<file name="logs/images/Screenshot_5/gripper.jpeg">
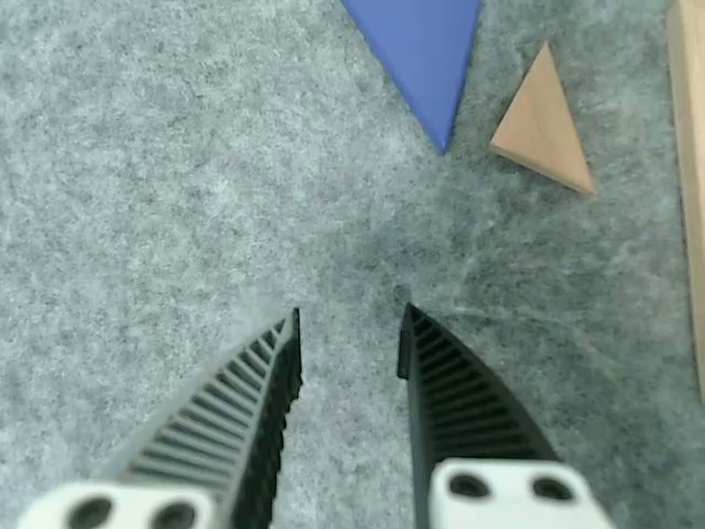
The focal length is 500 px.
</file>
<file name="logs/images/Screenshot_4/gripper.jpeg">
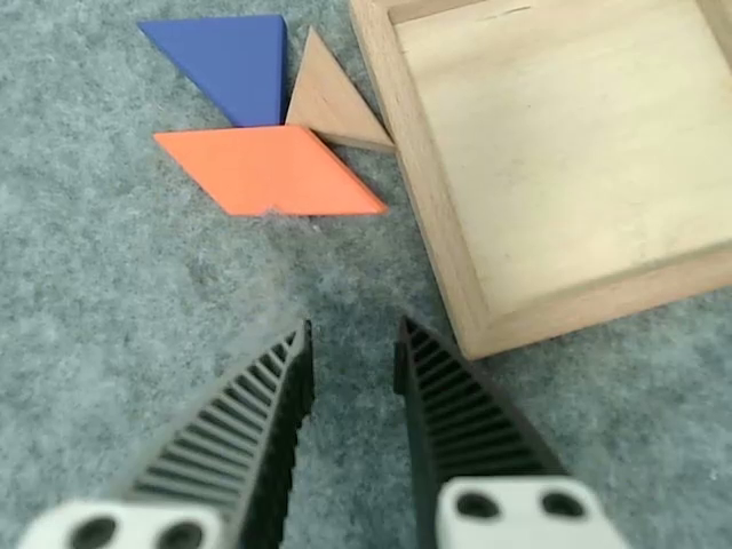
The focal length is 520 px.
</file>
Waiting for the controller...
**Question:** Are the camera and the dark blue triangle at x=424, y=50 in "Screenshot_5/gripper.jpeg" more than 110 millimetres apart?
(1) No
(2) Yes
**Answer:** 2

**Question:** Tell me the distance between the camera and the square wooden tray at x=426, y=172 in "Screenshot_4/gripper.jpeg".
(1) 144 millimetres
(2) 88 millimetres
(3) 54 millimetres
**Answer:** 1

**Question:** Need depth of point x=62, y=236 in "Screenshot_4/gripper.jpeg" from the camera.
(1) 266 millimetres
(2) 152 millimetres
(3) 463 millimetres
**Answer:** 2

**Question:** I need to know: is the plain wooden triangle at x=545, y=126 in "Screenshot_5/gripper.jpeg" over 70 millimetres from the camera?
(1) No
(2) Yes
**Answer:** 2

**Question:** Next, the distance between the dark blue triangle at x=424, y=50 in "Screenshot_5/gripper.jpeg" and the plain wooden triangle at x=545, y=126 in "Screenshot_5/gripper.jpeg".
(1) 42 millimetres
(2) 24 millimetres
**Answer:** 1

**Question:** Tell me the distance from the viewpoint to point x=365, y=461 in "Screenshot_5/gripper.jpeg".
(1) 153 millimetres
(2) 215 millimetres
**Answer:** 1

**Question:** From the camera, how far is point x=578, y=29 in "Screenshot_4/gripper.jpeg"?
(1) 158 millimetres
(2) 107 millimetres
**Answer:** 1

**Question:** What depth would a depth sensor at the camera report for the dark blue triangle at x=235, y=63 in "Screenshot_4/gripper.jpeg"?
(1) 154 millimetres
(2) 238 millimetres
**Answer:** 1

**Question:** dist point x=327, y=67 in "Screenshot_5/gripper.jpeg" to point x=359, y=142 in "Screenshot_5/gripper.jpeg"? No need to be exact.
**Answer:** 26 millimetres

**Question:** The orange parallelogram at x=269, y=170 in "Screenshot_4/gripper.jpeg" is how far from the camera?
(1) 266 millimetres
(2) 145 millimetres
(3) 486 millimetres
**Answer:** 2

